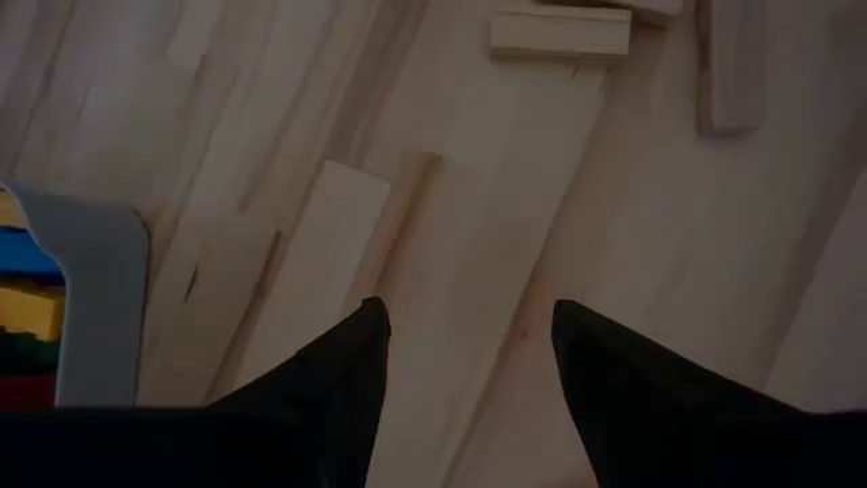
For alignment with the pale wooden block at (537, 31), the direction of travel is right.
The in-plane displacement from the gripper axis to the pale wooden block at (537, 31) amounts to 4.3cm to the right and 8.4cm up.
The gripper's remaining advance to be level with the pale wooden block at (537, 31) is 16.2cm.
